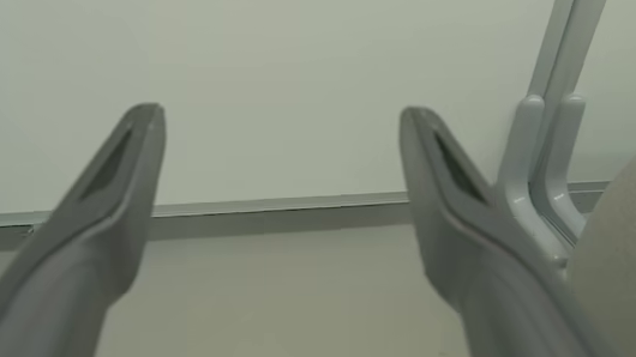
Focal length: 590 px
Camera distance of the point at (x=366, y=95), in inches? Roughly 30.5 inches.
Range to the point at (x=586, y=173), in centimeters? Maybe 96.5 centimeters.
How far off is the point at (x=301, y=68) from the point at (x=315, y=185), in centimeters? About 18.5 centimeters, straight-line.
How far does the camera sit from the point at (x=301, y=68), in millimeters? It's roughly 727 millimeters from the lens.
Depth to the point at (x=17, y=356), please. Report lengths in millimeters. The camera is 64 millimeters from the point at (x=17, y=356).
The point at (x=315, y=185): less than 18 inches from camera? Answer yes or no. No
